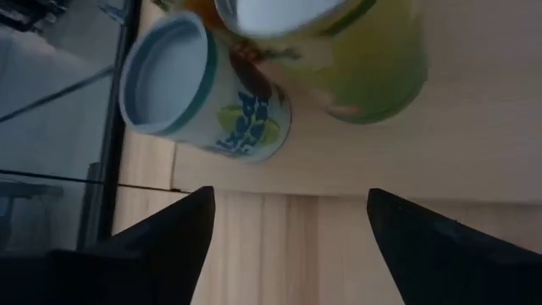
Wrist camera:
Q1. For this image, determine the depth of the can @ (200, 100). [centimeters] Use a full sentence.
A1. From the lens, the can @ (200, 100) is about 12.8 centimeters away.

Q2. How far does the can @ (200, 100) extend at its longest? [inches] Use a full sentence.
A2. At its longest, the can @ (200, 100) measures roughly 4.3 inches.

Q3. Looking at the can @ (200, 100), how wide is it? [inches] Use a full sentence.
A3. The breadth of the can @ (200, 100) is about 2.2 inches.

